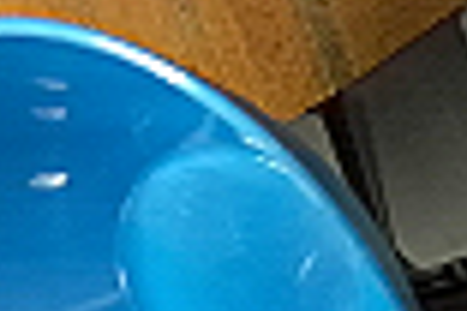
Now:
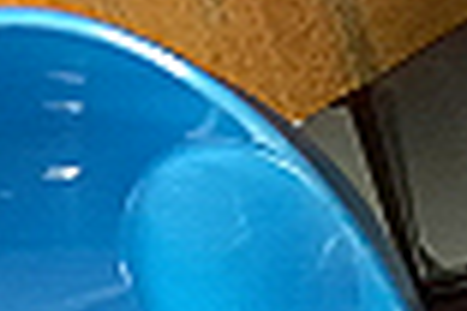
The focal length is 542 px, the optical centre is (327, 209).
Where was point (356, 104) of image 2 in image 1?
[328, 112]
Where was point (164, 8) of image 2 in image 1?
[139, 22]
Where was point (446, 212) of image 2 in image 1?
[418, 215]
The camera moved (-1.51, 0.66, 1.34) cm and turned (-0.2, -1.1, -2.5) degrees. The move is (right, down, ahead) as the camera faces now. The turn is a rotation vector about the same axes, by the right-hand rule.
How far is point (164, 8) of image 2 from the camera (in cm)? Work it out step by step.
In image 1: (139, 22)
Lens distortion: small
With the camera's turn undone = (139, 22) rotated by (0.2, 1.1, 2.5) degrees = (159, 13)
Disparity in x = 159 - 164 = -5 px, too small to triangulate
Depth by eye ≈ 116.4 cm
